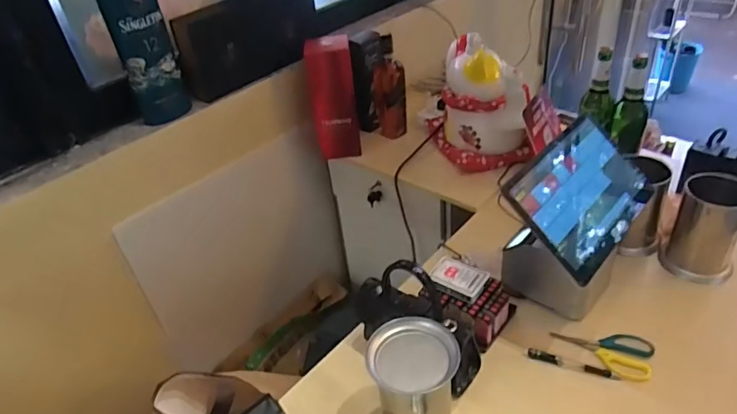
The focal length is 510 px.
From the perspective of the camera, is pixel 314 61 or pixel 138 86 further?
pixel 314 61

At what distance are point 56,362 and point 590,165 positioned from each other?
105.5 centimetres

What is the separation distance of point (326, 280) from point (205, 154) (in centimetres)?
52.8

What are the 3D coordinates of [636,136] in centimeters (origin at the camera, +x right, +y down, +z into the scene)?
(55.3, -14.5, 104.7)

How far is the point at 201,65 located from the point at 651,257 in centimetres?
97.0

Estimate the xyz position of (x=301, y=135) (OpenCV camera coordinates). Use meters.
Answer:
(-0.177, -0.188, 1.338)

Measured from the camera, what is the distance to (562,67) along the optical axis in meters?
2.155

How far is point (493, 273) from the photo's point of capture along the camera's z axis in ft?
3.087

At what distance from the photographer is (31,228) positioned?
89.4 centimetres

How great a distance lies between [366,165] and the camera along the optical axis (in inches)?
55.88

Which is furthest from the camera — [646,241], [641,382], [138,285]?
[138,285]

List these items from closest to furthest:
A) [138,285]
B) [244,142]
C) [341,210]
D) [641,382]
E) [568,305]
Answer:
[641,382]
[568,305]
[138,285]
[244,142]
[341,210]

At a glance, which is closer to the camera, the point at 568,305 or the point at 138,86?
the point at 568,305

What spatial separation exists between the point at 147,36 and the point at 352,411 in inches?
30.47

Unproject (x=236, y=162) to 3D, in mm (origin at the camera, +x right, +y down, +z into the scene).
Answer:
(-320, -109, 1231)

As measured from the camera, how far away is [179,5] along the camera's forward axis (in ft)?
3.632

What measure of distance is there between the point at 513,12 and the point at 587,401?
151.4 cm

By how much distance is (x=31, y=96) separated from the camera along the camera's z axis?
964 millimetres

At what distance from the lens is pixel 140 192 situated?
1.052 meters

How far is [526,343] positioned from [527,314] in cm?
5.7

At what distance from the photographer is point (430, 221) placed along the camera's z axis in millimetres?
1226

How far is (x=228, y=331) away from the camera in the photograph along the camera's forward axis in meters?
1.278

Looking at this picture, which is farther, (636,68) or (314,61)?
(314,61)
